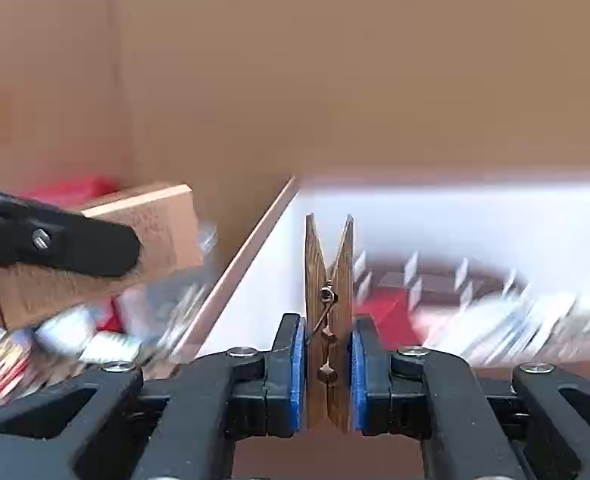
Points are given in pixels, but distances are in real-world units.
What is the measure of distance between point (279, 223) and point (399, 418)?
0.305 meters

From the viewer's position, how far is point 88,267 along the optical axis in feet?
0.479

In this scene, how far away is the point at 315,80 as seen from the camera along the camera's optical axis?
1.431 feet

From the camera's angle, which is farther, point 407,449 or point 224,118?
point 224,118

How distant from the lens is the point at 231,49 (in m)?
0.439

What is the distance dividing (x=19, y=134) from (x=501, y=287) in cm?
46.0

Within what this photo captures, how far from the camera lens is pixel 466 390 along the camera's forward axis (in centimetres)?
8.5

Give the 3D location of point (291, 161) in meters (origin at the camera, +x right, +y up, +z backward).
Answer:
(-0.003, 0.064, -0.466)

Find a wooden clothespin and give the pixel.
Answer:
[330,315]

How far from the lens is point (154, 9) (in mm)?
439

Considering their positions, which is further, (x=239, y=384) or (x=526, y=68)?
(x=526, y=68)

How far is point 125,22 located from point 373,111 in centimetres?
22.6

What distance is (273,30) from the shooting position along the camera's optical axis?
16.80 inches

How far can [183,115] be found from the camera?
0.470m

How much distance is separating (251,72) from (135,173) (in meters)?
0.145

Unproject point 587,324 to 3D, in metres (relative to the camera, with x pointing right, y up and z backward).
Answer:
(0.186, -0.058, -0.327)

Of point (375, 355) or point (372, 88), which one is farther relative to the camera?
point (372, 88)

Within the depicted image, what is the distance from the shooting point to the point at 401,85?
425mm
